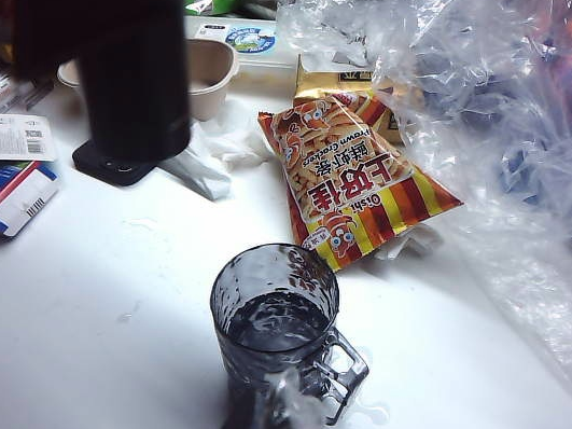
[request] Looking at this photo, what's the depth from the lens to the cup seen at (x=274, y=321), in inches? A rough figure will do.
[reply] Approximately 14 in
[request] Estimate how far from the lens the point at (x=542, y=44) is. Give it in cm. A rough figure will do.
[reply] Approximately 34 cm
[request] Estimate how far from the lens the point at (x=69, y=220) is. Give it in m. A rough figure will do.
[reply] Approximately 0.47 m
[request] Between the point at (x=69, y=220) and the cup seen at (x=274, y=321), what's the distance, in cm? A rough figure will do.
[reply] Approximately 23 cm
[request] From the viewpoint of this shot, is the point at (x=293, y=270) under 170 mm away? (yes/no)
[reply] No
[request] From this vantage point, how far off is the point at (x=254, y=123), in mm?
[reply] Approximately 539 mm
